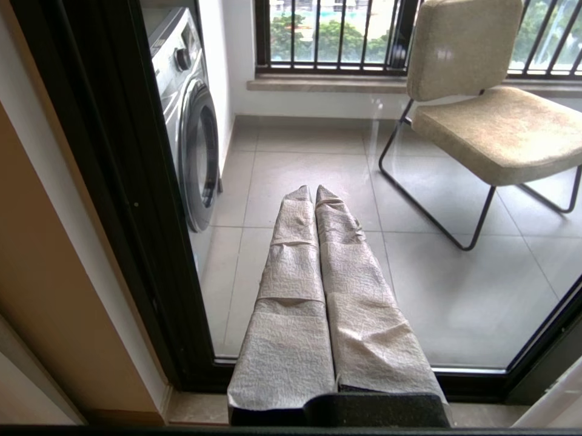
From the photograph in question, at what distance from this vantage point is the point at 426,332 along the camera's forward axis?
1.229 m

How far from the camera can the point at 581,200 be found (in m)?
1.651

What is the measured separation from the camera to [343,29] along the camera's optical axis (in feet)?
5.972

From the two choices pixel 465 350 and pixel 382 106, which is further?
pixel 382 106

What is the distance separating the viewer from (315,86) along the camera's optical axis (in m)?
1.827

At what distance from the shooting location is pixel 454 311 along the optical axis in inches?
50.60

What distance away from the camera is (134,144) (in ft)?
1.973

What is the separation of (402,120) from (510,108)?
390 millimetres

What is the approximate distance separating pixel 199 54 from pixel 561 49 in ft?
5.260

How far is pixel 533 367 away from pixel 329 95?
136.3 cm

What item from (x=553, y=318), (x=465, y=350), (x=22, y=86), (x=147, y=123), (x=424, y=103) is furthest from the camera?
(x=424, y=103)

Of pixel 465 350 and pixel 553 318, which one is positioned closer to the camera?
pixel 553 318

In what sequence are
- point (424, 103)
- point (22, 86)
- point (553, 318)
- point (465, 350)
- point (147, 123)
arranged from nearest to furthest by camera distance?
point (22, 86) < point (147, 123) < point (553, 318) < point (465, 350) < point (424, 103)

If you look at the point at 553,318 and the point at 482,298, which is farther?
the point at 482,298

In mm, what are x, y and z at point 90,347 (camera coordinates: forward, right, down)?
(736, -381, 248)

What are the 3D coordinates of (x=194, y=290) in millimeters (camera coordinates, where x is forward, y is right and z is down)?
(834, -204, 158)

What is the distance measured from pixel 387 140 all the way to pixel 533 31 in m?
0.744

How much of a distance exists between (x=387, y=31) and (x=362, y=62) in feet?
0.541

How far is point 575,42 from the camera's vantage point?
5.778ft

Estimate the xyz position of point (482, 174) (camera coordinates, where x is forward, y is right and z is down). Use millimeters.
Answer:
(1280, 611, -136)

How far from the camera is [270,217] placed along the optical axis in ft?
5.103

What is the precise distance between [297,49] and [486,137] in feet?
3.151

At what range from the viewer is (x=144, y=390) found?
2.802ft
